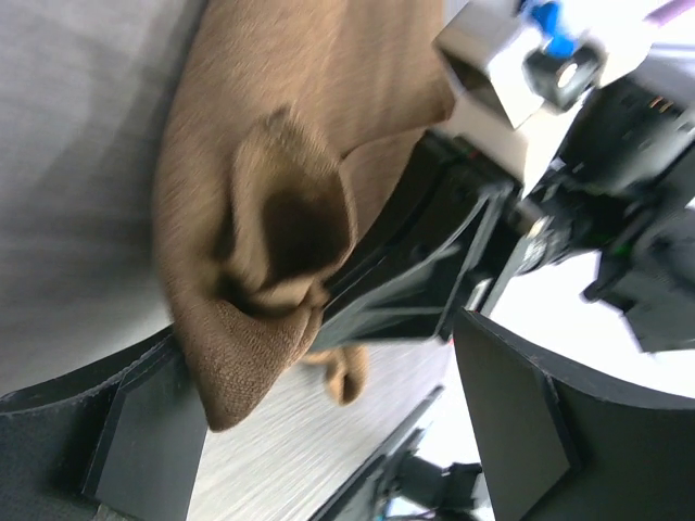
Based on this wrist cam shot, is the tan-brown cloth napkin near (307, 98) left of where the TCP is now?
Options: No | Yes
Yes
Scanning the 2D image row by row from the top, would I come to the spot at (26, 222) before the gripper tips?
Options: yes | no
yes
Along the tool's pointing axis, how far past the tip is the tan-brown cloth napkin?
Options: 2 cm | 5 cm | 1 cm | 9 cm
9 cm
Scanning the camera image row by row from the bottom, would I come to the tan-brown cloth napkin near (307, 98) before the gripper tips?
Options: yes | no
no
